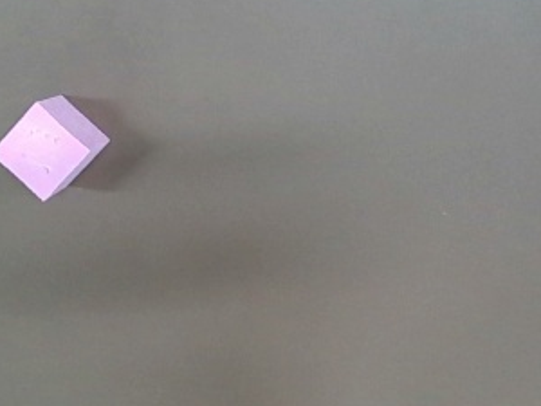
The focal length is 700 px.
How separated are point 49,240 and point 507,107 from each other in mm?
446

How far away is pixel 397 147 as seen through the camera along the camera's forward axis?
2.077 ft

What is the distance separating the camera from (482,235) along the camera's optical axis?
648mm

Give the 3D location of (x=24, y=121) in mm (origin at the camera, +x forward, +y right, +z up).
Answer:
(591, -204, 68)

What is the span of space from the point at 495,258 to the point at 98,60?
1.346 feet

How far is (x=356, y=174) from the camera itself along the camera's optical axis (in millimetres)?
642

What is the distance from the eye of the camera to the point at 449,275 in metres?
0.66

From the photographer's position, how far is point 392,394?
0.70 meters

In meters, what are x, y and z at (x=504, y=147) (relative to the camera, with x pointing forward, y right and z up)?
(0.626, 0.214, 0.051)

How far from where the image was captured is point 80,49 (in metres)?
0.63

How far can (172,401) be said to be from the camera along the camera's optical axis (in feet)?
2.35

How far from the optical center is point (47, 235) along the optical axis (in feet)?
2.23

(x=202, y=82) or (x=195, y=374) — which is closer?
(x=202, y=82)

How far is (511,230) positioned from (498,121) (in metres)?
0.10

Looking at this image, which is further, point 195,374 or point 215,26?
point 195,374

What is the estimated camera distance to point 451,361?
0.68 meters

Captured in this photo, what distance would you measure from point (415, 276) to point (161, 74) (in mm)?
303

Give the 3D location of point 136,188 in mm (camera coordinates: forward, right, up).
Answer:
(661, -124, 14)

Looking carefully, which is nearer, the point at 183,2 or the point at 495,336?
the point at 183,2

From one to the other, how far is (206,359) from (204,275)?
0.09 m

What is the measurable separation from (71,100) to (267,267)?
0.24m
